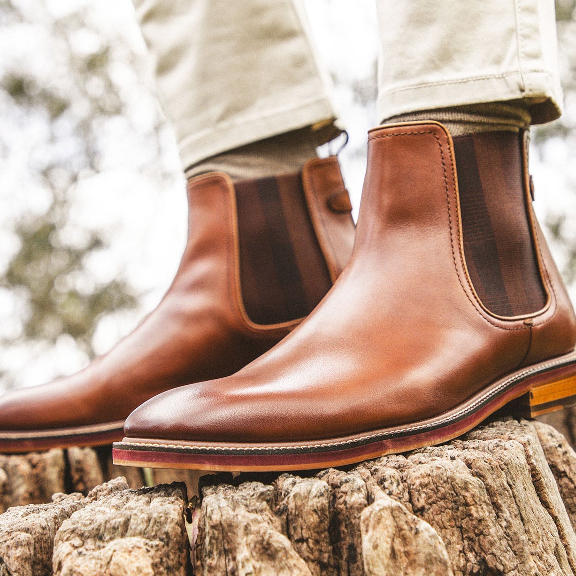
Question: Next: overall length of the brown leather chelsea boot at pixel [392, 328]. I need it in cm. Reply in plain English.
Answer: around 29.4 cm

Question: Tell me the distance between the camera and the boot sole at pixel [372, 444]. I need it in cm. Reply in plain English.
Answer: 71.8 cm, roughly.

